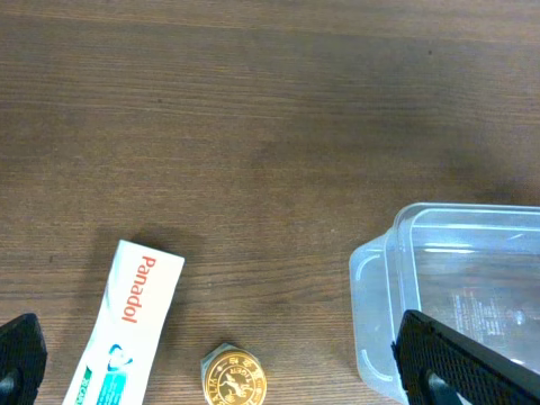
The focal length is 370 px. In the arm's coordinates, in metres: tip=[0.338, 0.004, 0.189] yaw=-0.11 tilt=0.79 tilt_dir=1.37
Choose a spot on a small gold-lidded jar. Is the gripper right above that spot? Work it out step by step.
Small gold-lidded jar: pixel (231, 370)
Where the gripper would land: (198, 329)
Error right in the image ≈ 0.020 m
Error up in the image ≈ -0.024 m
Image right, in the arm's axes = (cos(yaw), sin(yaw)) = (cos(-0.11), sin(-0.11)) = (0.994, -0.110)
Image up, in the arm's axes = (-sin(yaw), cos(yaw)) = (0.110, 0.994)
Move = error right · image right + error up · image up = 0.020 · (0.994, -0.110) + (-0.024) · (0.110, 0.994) = (0.017, -0.026) m
Target = tip + move = (0.338, 0.004) + (0.017, -0.026) = (0.355, -0.022) m
Length of the move = √(0.017² + (-0.026)²) = 0.031 m
Lined up (within 0.02 m)? 0.031 ≥ 0.02, so no
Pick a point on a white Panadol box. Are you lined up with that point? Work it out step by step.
White Panadol box: pixel (108, 383)
Where the gripper would land: (198, 329)
Error right in the image ≈ -0.060 m
Error up in the image ≈ -0.034 m
Image right, in the arm's axes = (cos(yaw), sin(yaw)) = (cos(-0.11), sin(-0.11)) = (0.994, -0.110)
Image up, in the arm's axes = (-sin(yaw), cos(yaw)) = (0.110, 0.994)
Move = error right · image right + error up · image up = -0.060 · (0.994, -0.110) + (-0.034) · (0.110, 0.994) = (-0.063, -0.027) m
Target = tip + move = (0.338, 0.004) + (-0.063, -0.027) = (0.275, -0.023) m
Length of the move = √((-0.063)² + (-0.027)²) = 0.069 m
Lined up (within 0.02 m)? 0.069 ≥ 0.02, so no
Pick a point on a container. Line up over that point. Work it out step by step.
Container: pixel (476, 264)
Where the gripper would land: (198, 329)
Error right in the image ≈ 0.244 m
Error up in the image ≈ 0.056 m
Image right, in the arm's axes = (cos(yaw), sin(yaw)) = (cos(-0.11), sin(-0.11)) = (0.994, -0.110)
Image up, in the arm's axes = (-sin(yaw), cos(yaw)) = (0.110, 0.994)
Move = error right · image right + error up · image up = 0.244 · (0.994, -0.110) + 0.056 · (0.110, 0.994) = (0.249, 0.029) m
Target = tip + move = (0.338, 0.004) + (0.249, 0.029) = (0.587, 0.033) m
Length of the move = √(0.249² + 0.029²) = 0.251 m
Lined up to begin with (within 0.02 m)? 0.251 ≥ 0.02, so no
